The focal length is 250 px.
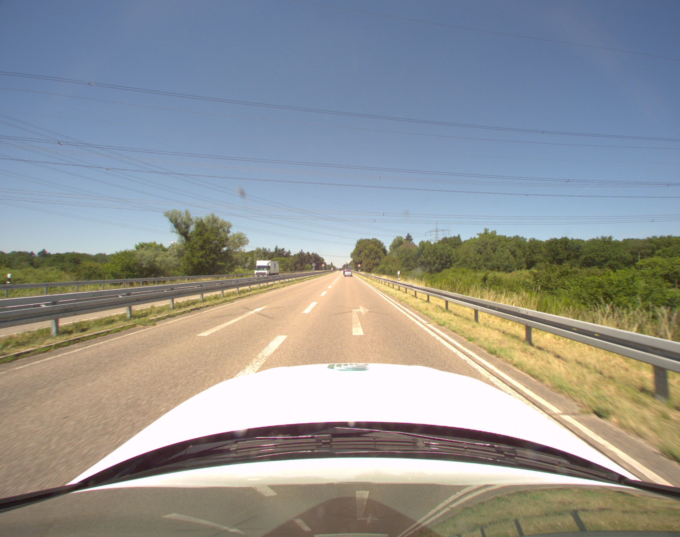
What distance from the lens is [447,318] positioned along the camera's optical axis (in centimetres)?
727

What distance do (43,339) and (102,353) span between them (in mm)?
2082

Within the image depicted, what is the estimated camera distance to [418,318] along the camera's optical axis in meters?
7.79

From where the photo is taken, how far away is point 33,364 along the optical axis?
169 inches

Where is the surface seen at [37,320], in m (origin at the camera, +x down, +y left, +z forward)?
(1.11, 6.53, 5.40)

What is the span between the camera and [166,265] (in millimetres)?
47635

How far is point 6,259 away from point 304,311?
118m

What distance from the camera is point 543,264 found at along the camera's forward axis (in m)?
17.9

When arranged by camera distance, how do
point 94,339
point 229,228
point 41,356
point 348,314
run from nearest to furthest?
point 41,356 < point 94,339 < point 348,314 < point 229,228

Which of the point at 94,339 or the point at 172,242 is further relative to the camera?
the point at 172,242

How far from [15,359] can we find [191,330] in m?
2.78

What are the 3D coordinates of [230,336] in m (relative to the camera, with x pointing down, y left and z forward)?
(1.62, 2.72, 6.06)

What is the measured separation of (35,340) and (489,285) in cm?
2757

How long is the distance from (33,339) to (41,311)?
0.70 metres

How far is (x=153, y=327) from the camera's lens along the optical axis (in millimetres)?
7032

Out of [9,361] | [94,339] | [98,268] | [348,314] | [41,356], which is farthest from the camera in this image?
[98,268]

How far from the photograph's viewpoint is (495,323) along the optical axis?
7.42 m

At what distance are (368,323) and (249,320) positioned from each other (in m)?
3.74

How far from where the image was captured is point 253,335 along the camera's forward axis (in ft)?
19.6

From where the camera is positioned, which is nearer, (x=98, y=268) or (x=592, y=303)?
(x=592, y=303)

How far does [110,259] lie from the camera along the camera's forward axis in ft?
144

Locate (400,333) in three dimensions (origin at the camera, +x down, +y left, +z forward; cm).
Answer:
(156, -133, 606)

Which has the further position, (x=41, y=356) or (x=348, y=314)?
(x=348, y=314)
